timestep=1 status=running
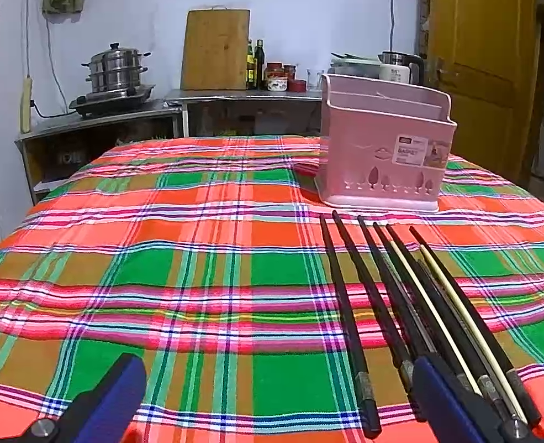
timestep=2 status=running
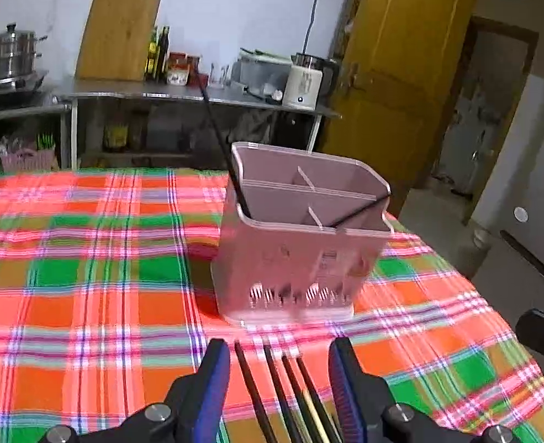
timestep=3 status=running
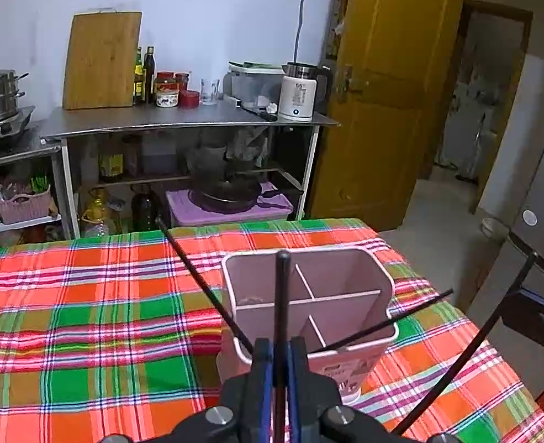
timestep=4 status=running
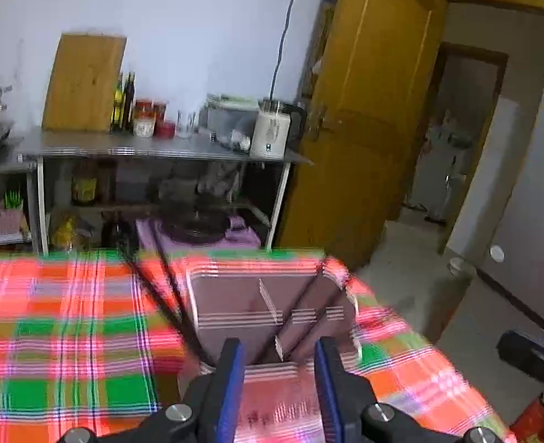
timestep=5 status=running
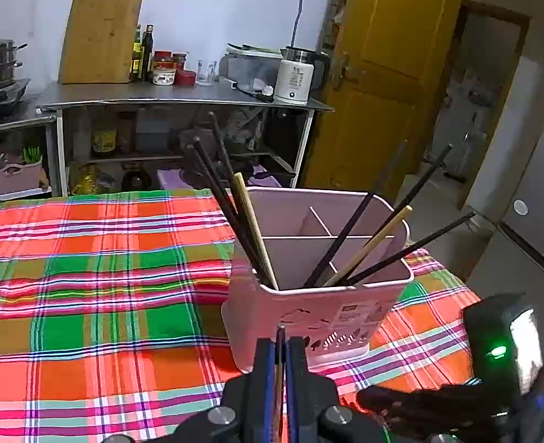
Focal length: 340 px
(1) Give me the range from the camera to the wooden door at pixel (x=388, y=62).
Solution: 1552 mm.
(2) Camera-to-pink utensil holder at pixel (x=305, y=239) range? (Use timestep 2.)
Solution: 274 mm.
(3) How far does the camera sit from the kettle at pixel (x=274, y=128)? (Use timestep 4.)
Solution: 1359 mm.
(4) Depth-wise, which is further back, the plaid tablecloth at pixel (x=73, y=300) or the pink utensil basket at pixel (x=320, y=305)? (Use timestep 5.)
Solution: The plaid tablecloth.
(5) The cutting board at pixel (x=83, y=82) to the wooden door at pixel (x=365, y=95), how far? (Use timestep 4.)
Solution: 1346 mm.
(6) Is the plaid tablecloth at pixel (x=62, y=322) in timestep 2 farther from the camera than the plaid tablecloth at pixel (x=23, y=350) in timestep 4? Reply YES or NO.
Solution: NO.
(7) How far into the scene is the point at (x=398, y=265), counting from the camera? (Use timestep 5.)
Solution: 302 mm.
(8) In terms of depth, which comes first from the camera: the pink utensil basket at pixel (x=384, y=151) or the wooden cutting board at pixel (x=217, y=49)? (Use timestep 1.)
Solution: The pink utensil basket.
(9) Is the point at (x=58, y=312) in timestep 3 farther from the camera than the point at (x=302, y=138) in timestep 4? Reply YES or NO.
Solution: NO.
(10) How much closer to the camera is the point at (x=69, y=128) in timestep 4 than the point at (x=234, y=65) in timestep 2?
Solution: 327 mm.
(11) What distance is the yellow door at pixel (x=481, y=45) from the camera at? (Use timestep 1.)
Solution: 1390 mm.
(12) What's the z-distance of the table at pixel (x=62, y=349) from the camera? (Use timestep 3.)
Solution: 314 mm.
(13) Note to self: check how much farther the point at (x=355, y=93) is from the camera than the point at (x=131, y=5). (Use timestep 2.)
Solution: 354 mm.
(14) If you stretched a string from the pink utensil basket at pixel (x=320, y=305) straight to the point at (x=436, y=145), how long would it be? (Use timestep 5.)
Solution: 3780 mm.
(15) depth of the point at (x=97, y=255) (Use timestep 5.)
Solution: 378 mm.
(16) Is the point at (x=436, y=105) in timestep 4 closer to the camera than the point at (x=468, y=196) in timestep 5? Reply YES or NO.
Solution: NO.
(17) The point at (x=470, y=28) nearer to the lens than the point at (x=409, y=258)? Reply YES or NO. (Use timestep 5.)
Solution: NO.
